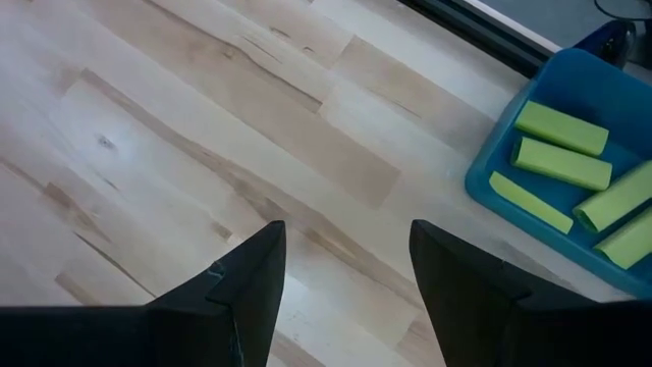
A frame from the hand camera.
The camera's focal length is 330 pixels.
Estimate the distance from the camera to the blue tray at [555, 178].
Looks like 290 mm.
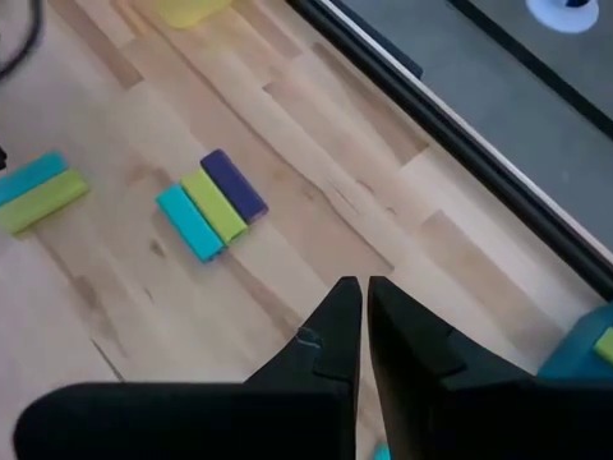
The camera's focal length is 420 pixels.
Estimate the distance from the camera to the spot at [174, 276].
Looks like 369 mm.
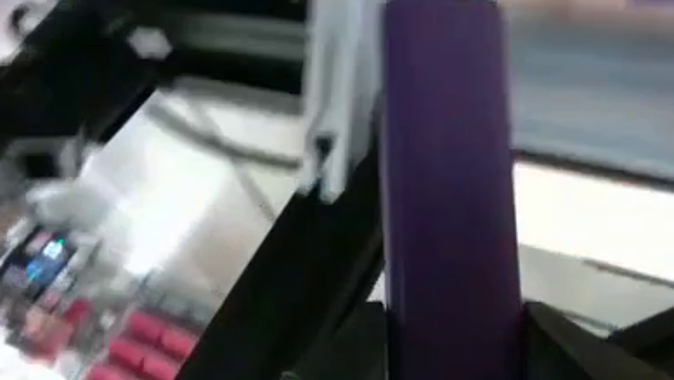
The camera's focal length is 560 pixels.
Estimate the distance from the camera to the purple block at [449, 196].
Looks like 102 mm.
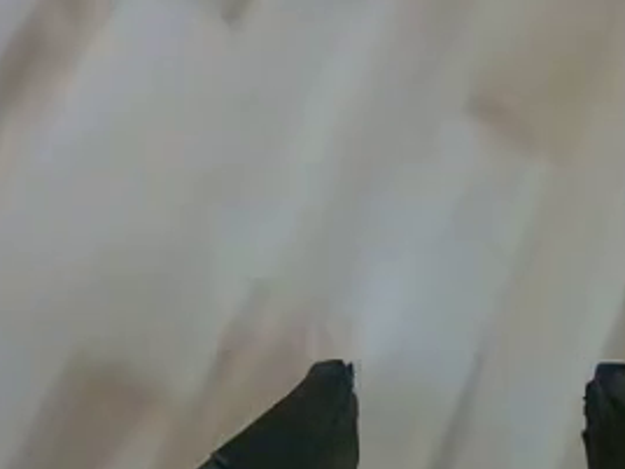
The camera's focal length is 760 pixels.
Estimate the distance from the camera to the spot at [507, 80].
Looks like 294 mm.
